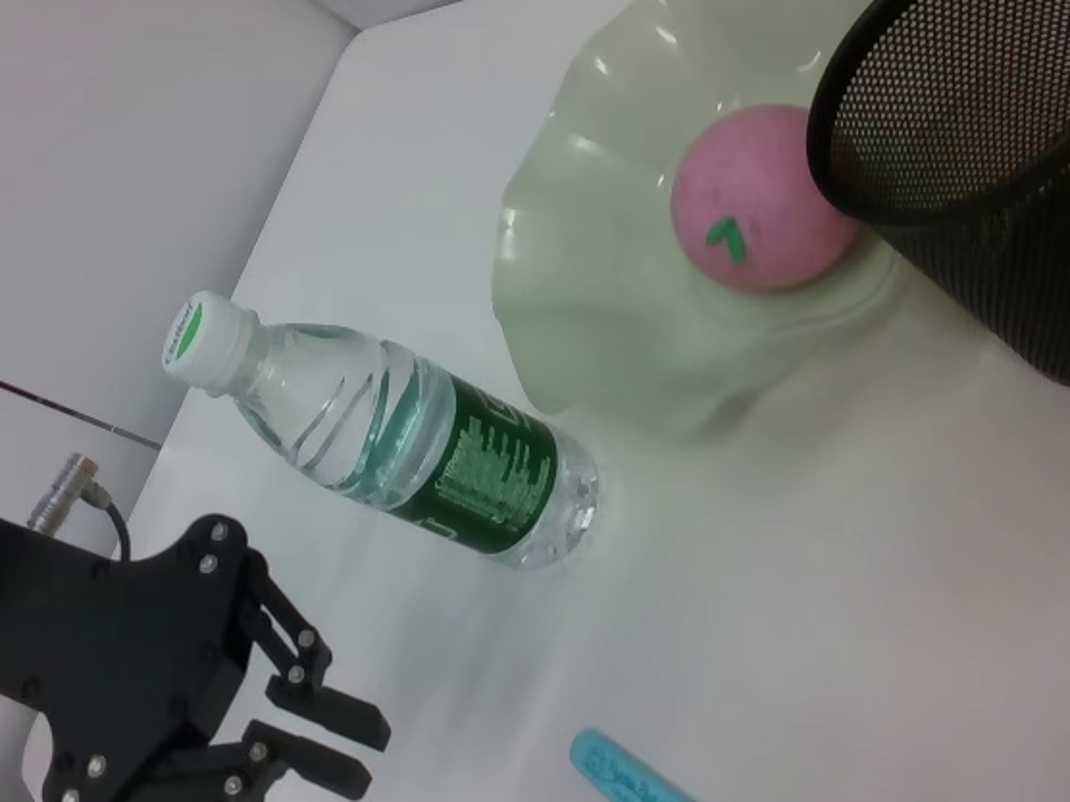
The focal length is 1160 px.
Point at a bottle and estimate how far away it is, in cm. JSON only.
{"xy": [366, 416], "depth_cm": 41.0}
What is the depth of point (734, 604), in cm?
39.8
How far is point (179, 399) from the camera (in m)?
0.91
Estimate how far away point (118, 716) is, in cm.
31.6
